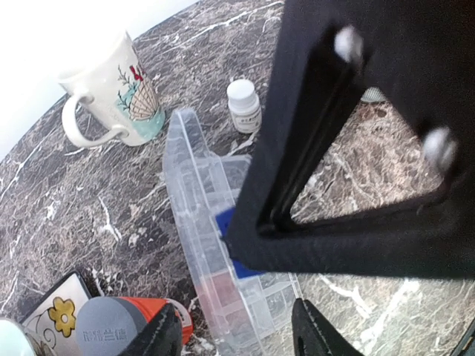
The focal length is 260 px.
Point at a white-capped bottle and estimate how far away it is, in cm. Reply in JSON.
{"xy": [243, 99], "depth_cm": 24.4}
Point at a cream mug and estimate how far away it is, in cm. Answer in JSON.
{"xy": [111, 84], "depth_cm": 22.1}
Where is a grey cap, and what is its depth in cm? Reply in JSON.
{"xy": [109, 322], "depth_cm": 12.6}
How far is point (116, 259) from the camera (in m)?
0.257
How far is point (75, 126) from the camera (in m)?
0.200
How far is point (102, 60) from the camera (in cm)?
19.5
